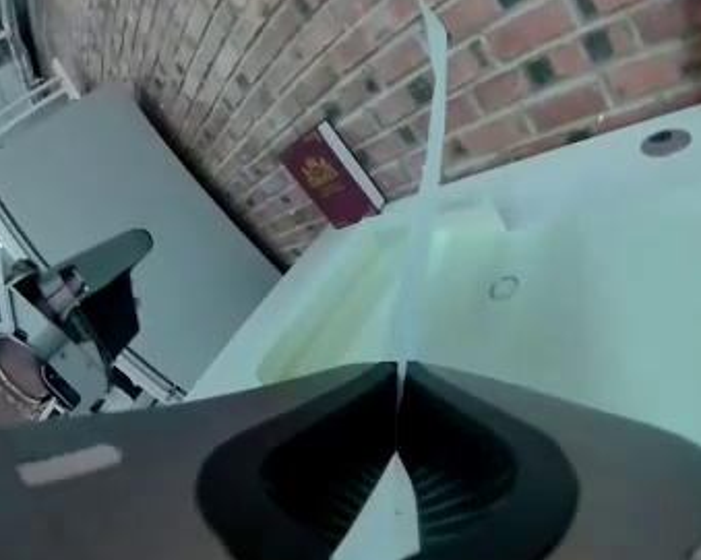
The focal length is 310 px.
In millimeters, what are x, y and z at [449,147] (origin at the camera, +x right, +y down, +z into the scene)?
(162, -216, 461)

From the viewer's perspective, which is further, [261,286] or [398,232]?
[261,286]

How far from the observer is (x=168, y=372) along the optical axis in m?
0.85

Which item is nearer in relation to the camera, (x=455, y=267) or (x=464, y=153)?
(x=455, y=267)

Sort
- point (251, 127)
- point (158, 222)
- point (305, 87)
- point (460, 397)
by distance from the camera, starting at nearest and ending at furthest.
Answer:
1. point (460, 397)
2. point (305, 87)
3. point (251, 127)
4. point (158, 222)

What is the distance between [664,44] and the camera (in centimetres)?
17.7

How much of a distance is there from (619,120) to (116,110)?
3.967 ft

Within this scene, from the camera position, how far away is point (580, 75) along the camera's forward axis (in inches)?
10.49

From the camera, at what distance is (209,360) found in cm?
93.5

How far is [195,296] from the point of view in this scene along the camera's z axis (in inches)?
36.13

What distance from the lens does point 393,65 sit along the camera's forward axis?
15.56 inches

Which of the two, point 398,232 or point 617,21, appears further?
point 398,232

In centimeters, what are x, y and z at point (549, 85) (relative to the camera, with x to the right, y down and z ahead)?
(25.7, -24.6, 30.0)

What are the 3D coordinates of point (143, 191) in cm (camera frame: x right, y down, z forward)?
(-61.2, -23.1, 82.0)

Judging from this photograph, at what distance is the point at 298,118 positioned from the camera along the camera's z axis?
58.8 centimetres

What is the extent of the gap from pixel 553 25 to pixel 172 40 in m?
0.84

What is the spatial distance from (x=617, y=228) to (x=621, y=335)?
0.358 ft

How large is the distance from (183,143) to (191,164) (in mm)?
90

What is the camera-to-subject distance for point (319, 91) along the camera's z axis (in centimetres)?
50.9

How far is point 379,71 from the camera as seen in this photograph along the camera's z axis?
0.41 m

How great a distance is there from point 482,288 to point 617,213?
148 mm

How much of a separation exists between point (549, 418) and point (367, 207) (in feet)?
1.90

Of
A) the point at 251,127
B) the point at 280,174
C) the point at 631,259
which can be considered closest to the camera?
the point at 631,259
